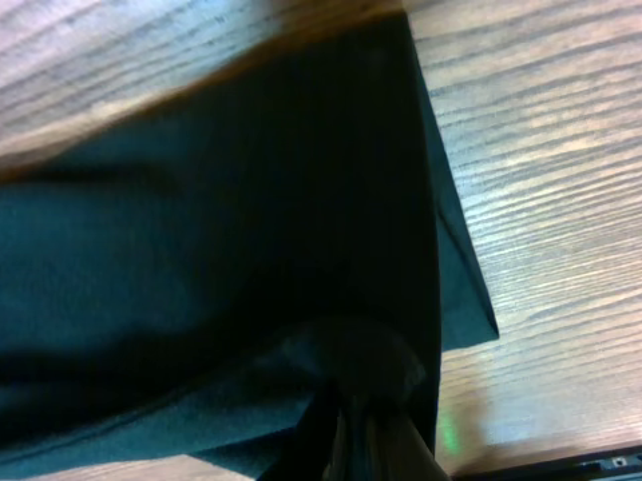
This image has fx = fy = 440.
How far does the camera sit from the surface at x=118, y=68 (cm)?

Roughly 14.3 centimetres from the viewpoint.

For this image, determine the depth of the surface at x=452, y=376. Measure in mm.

I'd estimate 258 millimetres.

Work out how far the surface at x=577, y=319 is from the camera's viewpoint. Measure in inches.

It's about 8.8 inches away.

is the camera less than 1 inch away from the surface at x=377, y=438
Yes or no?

no

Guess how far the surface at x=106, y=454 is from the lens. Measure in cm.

Its depth is about 23.6 centimetres.

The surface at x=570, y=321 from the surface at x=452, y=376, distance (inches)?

The distance is about 3.0 inches.

